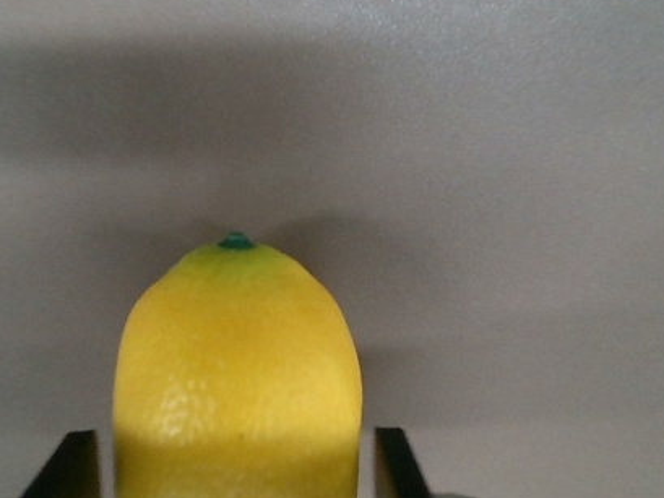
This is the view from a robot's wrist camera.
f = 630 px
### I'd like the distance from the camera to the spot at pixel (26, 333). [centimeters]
17.8

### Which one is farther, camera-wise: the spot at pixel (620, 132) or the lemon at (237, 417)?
spot at pixel (620, 132)

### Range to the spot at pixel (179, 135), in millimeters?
163

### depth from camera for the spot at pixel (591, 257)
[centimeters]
18.4

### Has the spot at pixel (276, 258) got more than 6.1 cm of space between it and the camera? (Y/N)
Y

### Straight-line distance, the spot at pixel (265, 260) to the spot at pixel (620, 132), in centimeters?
10.2

